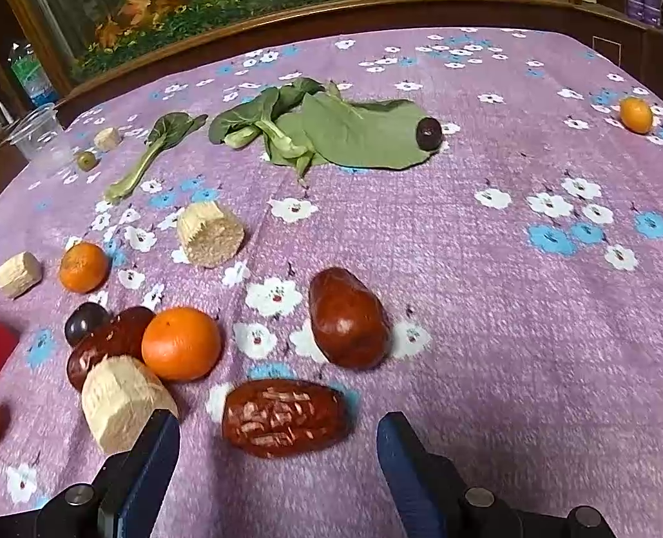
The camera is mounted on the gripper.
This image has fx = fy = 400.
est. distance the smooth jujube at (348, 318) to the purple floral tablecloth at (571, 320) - 10.0 cm.
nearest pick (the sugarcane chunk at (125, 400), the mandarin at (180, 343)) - The sugarcane chunk.
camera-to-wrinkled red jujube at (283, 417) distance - 12.1 cm.
